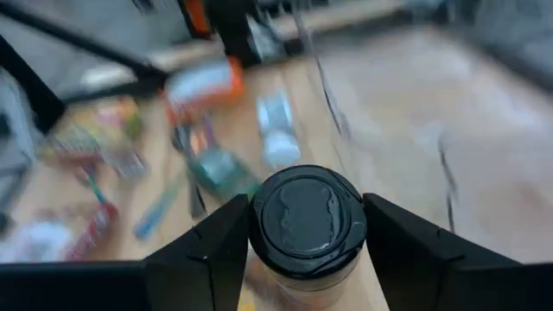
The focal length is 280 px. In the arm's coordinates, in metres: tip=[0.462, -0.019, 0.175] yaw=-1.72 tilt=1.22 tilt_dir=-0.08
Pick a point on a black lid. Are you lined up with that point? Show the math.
Black lid: pixel (307, 217)
Where the gripper would land if lowered vertically: (304, 204)
Error right in the picture ≈ 0.000 m
Error up in the picture ≈ -0.008 m
Picture right, in the arm's axes = (cos(yaw), sin(yaw)) = (cos(-1.72), sin(-1.72)) = (-0.149, -0.989)
Picture up, in the arm's axes = (-sin(yaw), cos(yaw)) = (0.989, -0.149)
Move = error right × picture right + error up × picture up = 0.000 × (-0.149, -0.989) + (-0.008) × (0.989, -0.149) = (-0.008, 0.001) m
Target = tip + move = (0.462, -0.019) + (-0.008, 0.001) = (0.454, -0.018) m
Length of the move = √((-0.008)² + 0.001²) = 0.008 m
Lined up (within 0.02 m)? 0.008 < 0.02, so yes
